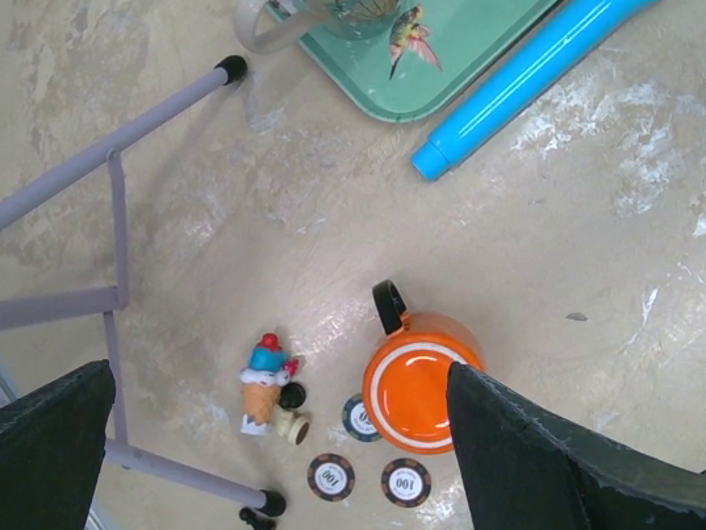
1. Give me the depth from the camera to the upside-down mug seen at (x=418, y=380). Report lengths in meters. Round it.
0.37 m
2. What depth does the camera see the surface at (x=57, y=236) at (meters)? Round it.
0.50 m
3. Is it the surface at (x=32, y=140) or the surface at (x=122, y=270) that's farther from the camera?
The surface at (x=32, y=140)
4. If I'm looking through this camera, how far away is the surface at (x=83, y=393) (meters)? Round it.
0.12 m
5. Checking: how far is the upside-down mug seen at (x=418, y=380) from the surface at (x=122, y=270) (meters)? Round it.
0.24 m
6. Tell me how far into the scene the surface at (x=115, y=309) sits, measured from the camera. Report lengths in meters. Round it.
0.45 m
